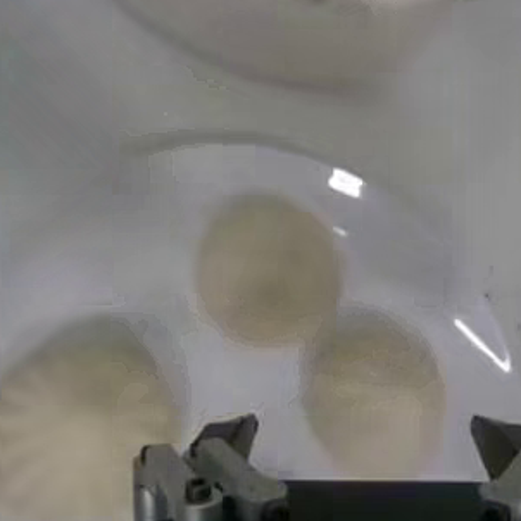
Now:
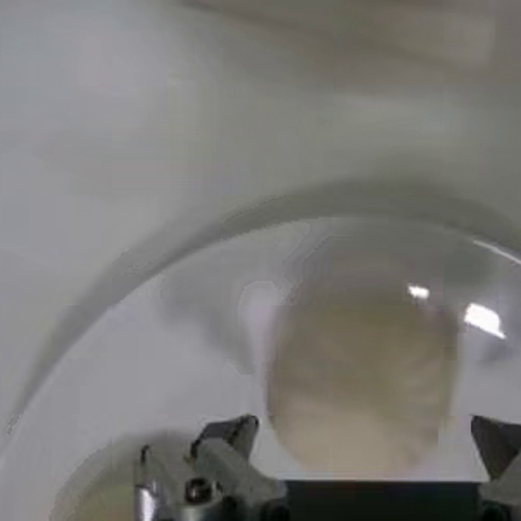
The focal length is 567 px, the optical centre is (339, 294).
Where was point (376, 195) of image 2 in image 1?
[287, 130]
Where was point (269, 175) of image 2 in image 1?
[203, 104]
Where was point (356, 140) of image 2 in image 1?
[271, 89]
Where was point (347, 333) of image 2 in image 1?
[266, 225]
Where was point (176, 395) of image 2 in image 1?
[118, 264]
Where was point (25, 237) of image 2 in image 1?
out of view
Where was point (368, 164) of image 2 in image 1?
[281, 107]
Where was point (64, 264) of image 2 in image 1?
[14, 150]
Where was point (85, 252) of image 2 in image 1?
[35, 143]
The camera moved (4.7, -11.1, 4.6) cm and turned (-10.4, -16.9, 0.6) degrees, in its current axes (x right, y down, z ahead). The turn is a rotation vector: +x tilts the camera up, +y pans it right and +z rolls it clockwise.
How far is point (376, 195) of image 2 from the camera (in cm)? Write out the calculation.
In image 1: (287, 130)
Lens distortion: small
Corrected for the turn = (287, 130) rotated by (10.4, 16.9, -0.6) degrees = (456, 6)
Parallax in y = 6 − 195 = -189 px
Pixels from centre = 6 − 294 = -288 px
Depth = (focal length × move down − pixels from centre × move ahead) ÷ parallax = (567 × (-11.1) − (-288) × 4.6) ÷ (-189) = (-6293.7 − (-1324.8)) ÷ (-189) = -4968.9 ÷ (-189) = 26.3 cm
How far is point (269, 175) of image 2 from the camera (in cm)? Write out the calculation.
In image 1: (203, 104)
Lens distortion: small
Corrected for the turn = (203, 104) rotated by (10.4, 16.9, -0.6) degrees = (367, -12)
Parallax in y = -12 − 175 = -187 px
Pixels from centre = -12 − 294 = -306 px
Depth = (focal length × move down − pixels from centre × move ahead) ÷ parallax = (567 × (-11.1) − (-306) × 4.6) ÷ (-187) = (-6293.7 − (-1407.6)) ÷ (-187) = -4886.1 ÷ (-187) = 26.1 cm
